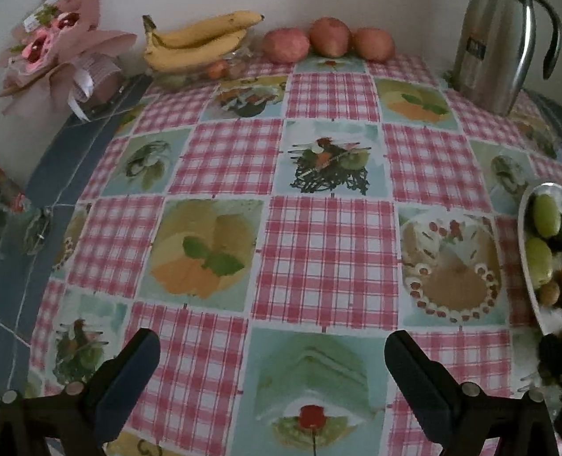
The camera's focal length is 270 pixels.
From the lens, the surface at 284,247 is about 244 mm away.
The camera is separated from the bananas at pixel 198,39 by 371 mm.
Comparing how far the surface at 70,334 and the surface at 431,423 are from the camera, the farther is the surface at 70,334.
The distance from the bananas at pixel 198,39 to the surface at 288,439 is 552 mm.
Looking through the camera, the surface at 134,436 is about 160 mm away.
